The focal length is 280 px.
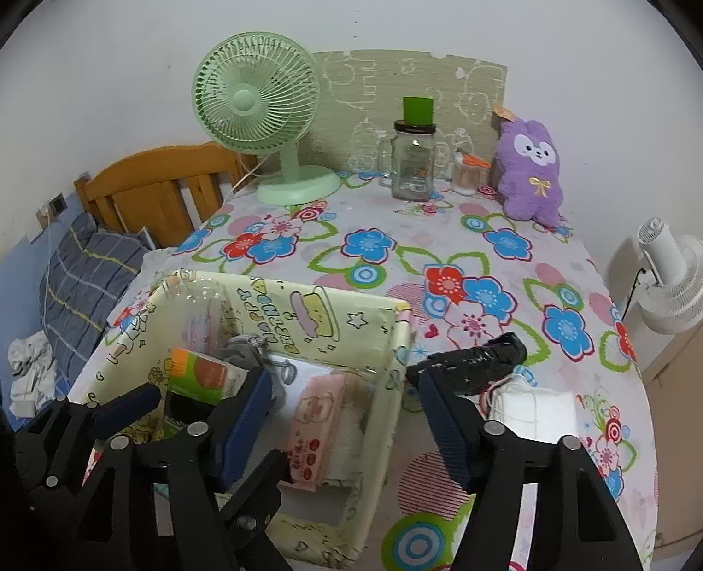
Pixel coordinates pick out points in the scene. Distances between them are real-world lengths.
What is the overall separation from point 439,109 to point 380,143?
152mm

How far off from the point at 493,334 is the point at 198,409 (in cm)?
27.8

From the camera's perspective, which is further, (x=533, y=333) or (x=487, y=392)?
(x=533, y=333)

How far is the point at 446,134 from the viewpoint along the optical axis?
518 millimetres

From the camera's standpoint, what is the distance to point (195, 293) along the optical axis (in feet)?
0.703

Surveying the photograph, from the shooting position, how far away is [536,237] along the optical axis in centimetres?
40.9

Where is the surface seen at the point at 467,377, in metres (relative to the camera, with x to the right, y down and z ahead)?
(0.093, 0.073, 0.206)

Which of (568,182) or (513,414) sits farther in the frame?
(568,182)

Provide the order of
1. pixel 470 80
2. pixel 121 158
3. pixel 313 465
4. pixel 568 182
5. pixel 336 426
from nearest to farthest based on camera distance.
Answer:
pixel 313 465 → pixel 336 426 → pixel 470 80 → pixel 568 182 → pixel 121 158

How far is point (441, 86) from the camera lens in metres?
0.450

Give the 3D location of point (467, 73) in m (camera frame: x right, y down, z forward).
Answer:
(0.233, -0.426, 0.415)

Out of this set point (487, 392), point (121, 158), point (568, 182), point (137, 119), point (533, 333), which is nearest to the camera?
point (487, 392)

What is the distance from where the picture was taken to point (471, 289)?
12.67 inches

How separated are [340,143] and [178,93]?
47.7 centimetres

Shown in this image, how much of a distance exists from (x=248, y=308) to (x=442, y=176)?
1.768 ft

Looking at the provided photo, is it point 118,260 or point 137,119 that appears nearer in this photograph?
point 137,119

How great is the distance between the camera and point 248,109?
1.129 feet

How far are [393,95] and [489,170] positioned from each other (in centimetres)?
26.1

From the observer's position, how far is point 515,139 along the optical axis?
41.9cm

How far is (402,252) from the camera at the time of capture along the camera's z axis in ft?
1.243

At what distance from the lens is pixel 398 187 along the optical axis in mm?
482

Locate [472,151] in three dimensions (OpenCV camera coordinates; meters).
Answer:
(0.262, -0.293, 0.527)

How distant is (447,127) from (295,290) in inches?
20.59
